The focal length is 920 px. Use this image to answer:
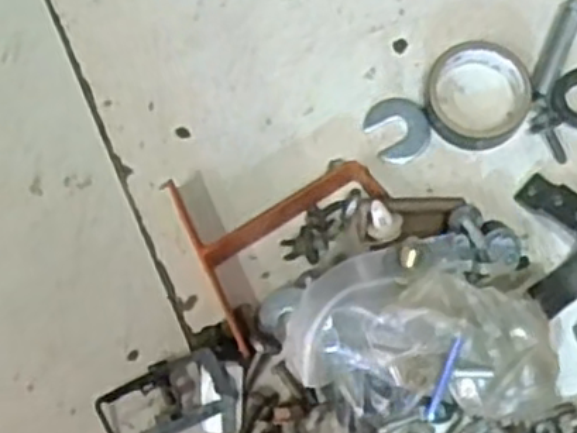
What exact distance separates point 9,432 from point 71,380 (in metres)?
0.038

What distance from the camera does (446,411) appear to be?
0.420m

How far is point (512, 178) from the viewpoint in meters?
0.463

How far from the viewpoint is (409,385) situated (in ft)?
1.343

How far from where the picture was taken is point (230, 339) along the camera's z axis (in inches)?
17.38

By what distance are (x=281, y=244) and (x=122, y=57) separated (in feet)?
0.451

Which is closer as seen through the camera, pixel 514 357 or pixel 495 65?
pixel 514 357

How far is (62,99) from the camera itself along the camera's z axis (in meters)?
0.496

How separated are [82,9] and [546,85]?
0.255m

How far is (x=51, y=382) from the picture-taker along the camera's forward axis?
456 millimetres

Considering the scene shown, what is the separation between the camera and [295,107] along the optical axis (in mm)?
483

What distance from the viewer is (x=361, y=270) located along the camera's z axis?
42.7 cm

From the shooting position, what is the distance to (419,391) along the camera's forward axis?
410 mm

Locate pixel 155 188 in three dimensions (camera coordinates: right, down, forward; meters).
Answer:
(-0.068, -0.015, 0.479)

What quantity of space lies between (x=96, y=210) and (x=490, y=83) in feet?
0.707

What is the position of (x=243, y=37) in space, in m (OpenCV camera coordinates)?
(-0.024, -0.096, 0.496)

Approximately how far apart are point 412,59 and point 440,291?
0.482 ft

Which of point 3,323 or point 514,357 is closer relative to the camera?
point 514,357

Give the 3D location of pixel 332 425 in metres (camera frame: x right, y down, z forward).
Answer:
(0.021, 0.100, 0.439)

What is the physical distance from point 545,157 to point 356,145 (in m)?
0.097

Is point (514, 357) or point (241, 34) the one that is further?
point (241, 34)
